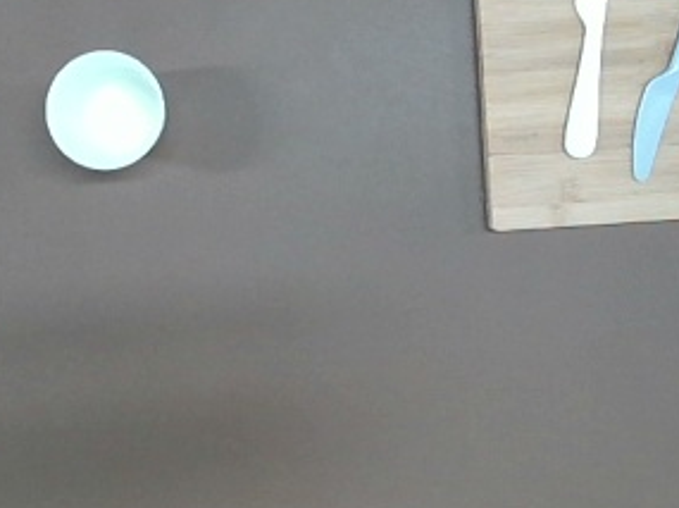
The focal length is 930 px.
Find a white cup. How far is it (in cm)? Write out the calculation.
Pixel: (103, 98)
Opposite edges: (63, 67), (147, 152)
Size in the image = √((147 - 63)² + (152 - 67)²) = 120 px
Real size ≈ 7.7 cm
Distance from the camera = focal length × real size / size in the image = 930 × 7.7 / 120 = 59.7 cm
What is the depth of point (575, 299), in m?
0.685
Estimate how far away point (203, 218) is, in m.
0.681
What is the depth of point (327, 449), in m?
0.694
